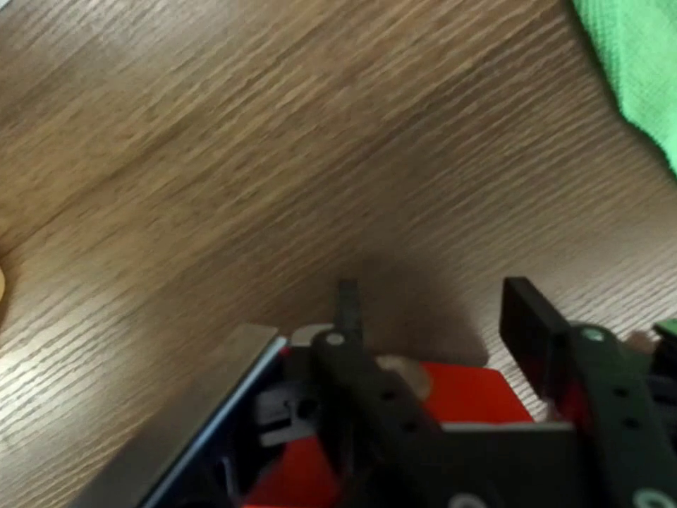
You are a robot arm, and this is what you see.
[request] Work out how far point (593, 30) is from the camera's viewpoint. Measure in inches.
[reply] 6.6in
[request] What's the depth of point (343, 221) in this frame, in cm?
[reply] 20.1cm
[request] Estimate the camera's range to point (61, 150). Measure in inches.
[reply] 7.5in
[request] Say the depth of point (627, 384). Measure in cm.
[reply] 9.8cm
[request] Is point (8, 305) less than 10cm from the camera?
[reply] no
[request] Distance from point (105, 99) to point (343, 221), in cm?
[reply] 9.5cm
